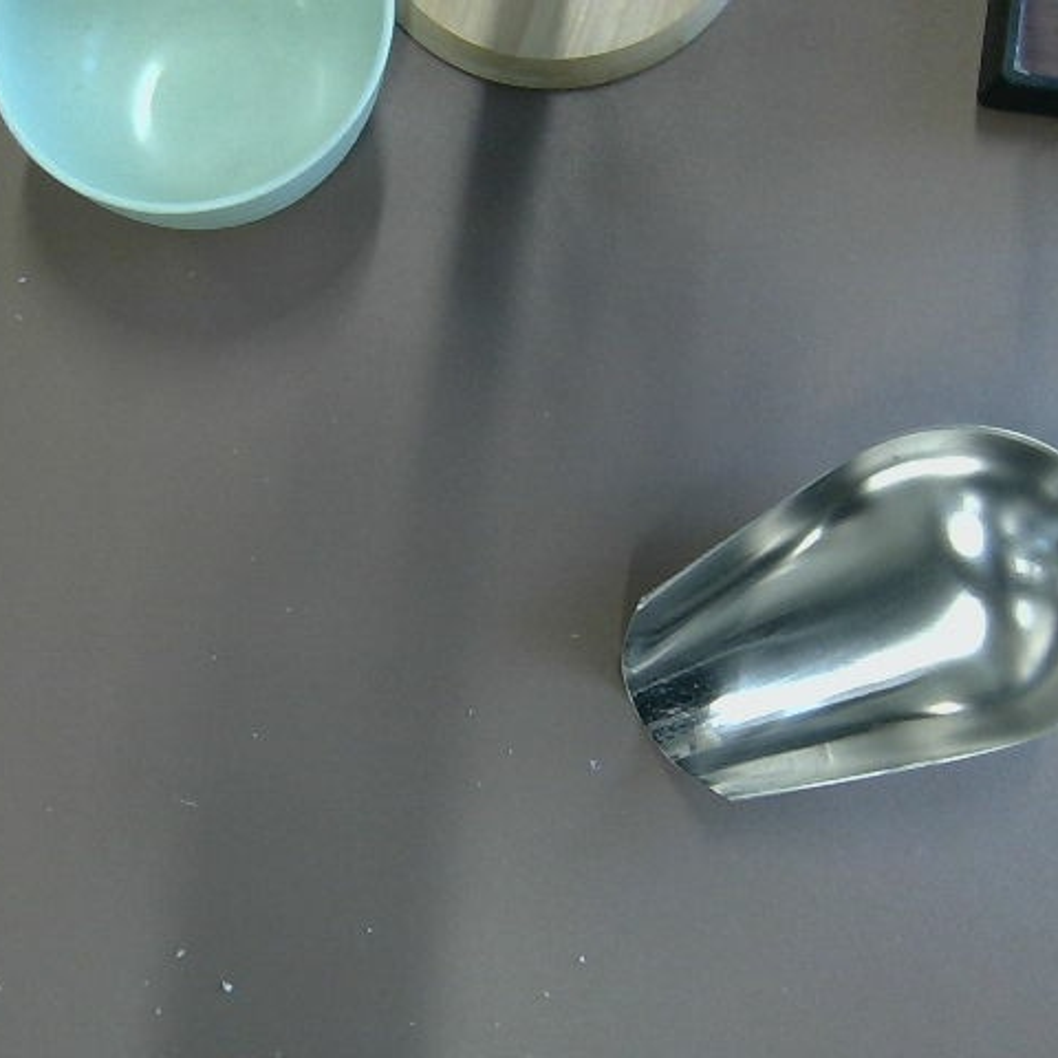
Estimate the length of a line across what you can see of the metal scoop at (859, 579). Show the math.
True size ≈ 10.0 cm
Endpoints: (838, 468), (896, 769)
Size in the image = sqrt((896 - 838)^2 + (769 - 468)^2) = 307 px
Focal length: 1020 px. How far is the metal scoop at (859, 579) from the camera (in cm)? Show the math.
Distance = focal length * true size / size in the image = 1020 * 10.0 / 307 = 33.2 cm
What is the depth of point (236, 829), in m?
0.35
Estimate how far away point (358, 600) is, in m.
0.36
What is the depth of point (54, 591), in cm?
36.7
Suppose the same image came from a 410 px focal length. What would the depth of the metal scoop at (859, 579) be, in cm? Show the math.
Distance = focal length * true size / size in the image = 410 * 10.0 / 307 = 13.4 cm
